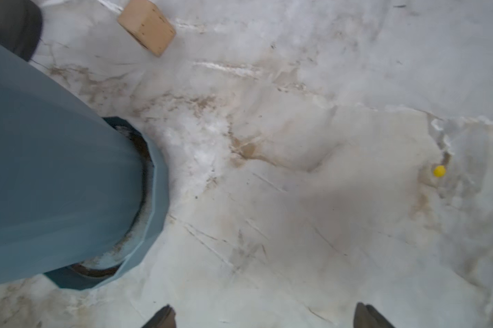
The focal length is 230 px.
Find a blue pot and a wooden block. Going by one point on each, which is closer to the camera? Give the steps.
Blue pot: pixel (31, 177), depth: about 10.8 cm
Wooden block: pixel (147, 23), depth: about 20.0 cm
Comparison: 10.8 < 20.0
Closer: blue pot
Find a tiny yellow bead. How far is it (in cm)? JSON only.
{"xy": [439, 170], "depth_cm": 14.5}
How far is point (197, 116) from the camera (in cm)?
20.0
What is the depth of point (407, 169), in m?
0.151
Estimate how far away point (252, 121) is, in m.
0.186
